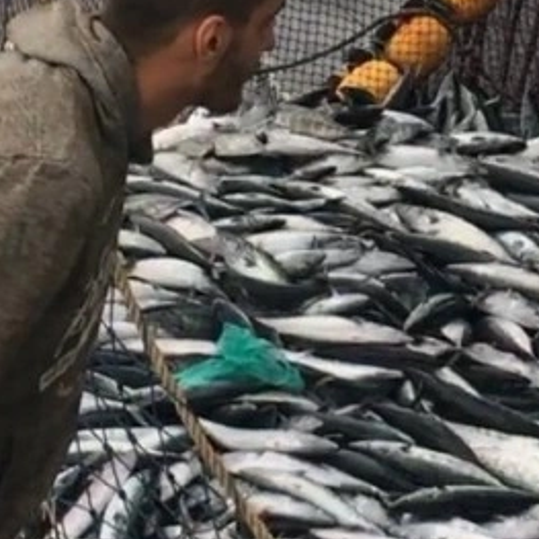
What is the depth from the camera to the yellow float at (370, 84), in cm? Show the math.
Edge pixels: (339, 81), (402, 81)
Actual size across the view: about 27.1 cm
Size in pixels = 402 - 339 = 63 px
Focal length: about 1510 px
Distance from the camera = focal length * actual size / size in pixels = 1510 * 27.1 / 63 = 649.5 cm
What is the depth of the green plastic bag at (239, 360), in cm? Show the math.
Edge pixels: (176, 374), (301, 375)
Actual size across the view: about 37.9 cm
Size in pixels = sqrt((301 - 176)^2 + (375 - 374)^2) = 125 px
Distance from the camera = focal length * actual size / size in pixels = 1510 * 37.9 / 125 = 457.8 cm
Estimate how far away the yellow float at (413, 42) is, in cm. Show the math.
Edge pixels: (441, 20), (400, 69)
Actual size across the view: about 27.8 cm
Size in pixels = sqrt((441 - 400)^2 + (69 - 20)^2) = 64 px
Distance from the camera = focal length * actual size / size in pixels = 1510 * 27.8 / 64 = 655.9 cm
